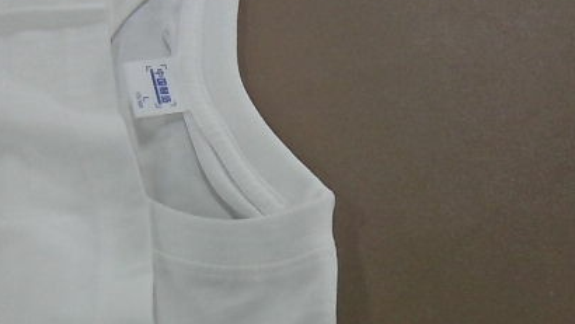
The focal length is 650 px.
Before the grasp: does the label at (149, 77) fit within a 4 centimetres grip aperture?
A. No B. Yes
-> B.
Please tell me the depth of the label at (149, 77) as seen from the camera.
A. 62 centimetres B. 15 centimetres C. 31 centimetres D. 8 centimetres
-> C.
